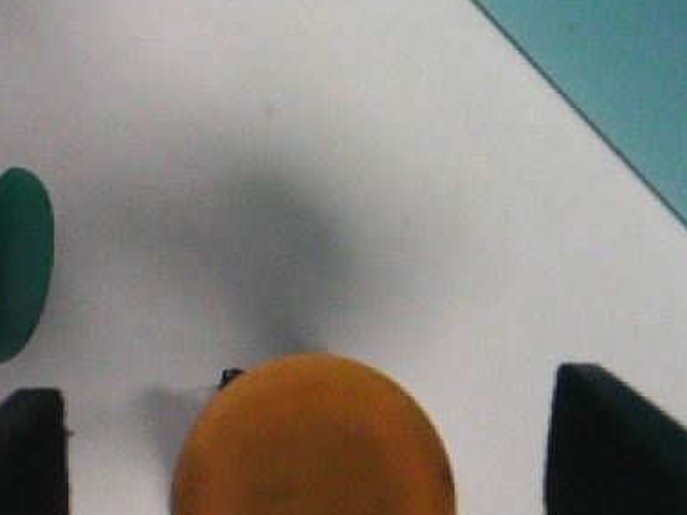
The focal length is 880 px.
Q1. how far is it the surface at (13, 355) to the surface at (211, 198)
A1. 2.2 in

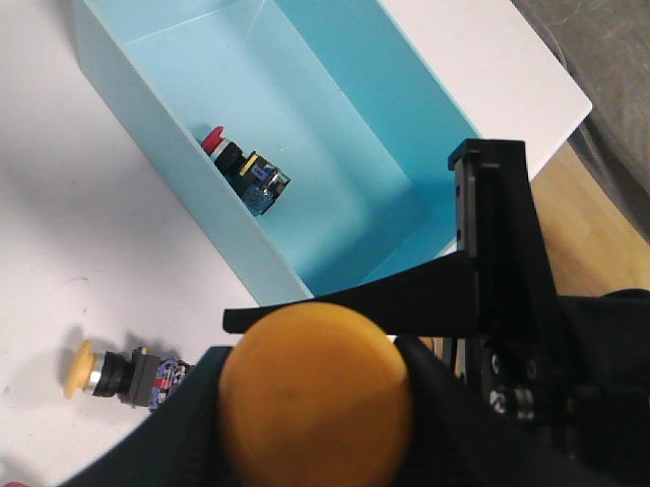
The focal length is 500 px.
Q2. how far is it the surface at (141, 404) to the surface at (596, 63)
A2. 37.8 in

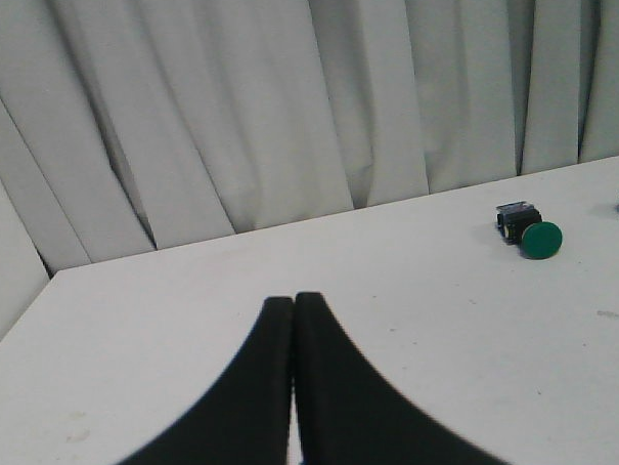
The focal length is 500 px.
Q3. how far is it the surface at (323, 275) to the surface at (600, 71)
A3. 16.4 in

